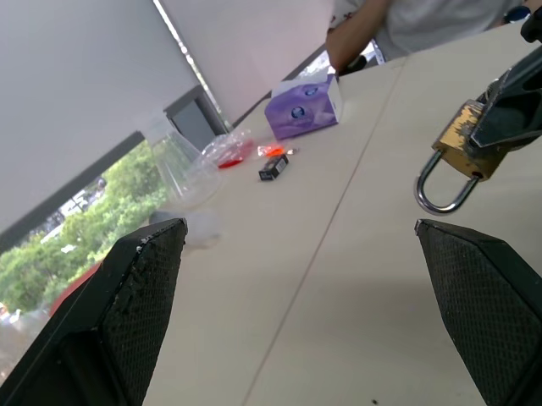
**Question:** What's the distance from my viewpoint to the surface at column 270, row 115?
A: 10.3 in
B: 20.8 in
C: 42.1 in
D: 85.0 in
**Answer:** B: 20.8 in

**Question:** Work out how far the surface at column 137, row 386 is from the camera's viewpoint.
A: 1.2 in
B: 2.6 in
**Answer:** B: 2.6 in

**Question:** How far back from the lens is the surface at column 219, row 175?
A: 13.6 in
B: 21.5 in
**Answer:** B: 21.5 in

